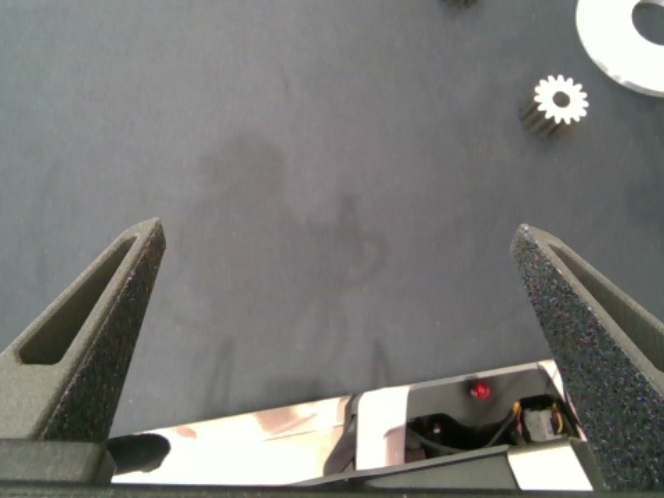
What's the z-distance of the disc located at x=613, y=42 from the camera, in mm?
398 millimetres

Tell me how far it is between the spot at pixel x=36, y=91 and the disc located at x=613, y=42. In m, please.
0.482 metres

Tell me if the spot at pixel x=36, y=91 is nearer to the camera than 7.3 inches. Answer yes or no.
No

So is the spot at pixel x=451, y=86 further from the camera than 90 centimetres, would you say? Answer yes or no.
No

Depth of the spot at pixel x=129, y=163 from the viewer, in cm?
33.5 centimetres

